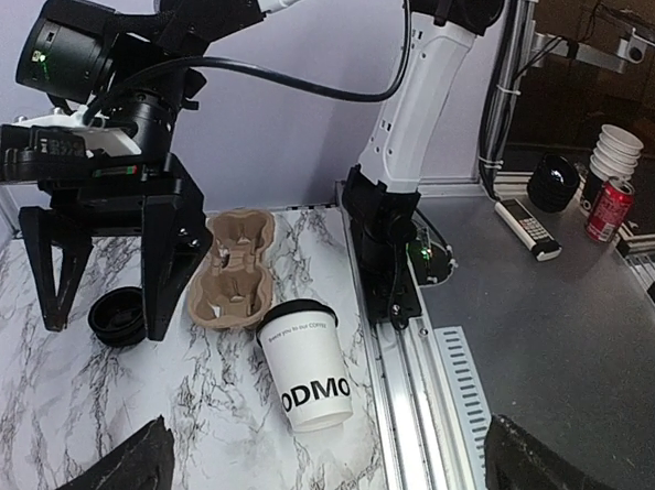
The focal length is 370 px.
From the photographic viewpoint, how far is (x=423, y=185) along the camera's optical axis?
675 mm

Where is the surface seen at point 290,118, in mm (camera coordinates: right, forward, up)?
(-61, 592, 210)

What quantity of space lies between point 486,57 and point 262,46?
1.199ft

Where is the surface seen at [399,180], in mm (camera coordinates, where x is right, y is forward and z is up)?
(79, 397, 71)

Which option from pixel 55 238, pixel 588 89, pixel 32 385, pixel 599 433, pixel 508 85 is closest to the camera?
pixel 55 238

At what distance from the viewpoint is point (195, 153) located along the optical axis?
61.5 centimetres

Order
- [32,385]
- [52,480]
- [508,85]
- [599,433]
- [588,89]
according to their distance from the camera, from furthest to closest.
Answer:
[588,89]
[508,85]
[32,385]
[599,433]
[52,480]

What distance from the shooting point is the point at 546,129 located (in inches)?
93.49

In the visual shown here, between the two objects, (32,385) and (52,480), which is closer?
(52,480)

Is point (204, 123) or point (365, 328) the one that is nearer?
point (365, 328)

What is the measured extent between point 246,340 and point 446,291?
273 millimetres

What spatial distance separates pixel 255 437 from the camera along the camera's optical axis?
0.346 meters

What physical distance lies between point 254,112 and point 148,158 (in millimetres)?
425

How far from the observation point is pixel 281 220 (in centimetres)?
60.1

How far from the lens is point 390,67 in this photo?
0.544 m

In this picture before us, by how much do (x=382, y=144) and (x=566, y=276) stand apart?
36.9 cm

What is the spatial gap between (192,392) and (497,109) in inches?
24.91

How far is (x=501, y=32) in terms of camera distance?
0.498 metres

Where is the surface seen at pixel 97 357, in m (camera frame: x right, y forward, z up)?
(-0.302, 0.410, -0.146)

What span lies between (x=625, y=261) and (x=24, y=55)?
2.700 ft

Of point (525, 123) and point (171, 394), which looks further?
point (525, 123)

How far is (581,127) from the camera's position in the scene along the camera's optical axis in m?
2.366

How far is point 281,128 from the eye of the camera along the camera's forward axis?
602 millimetres
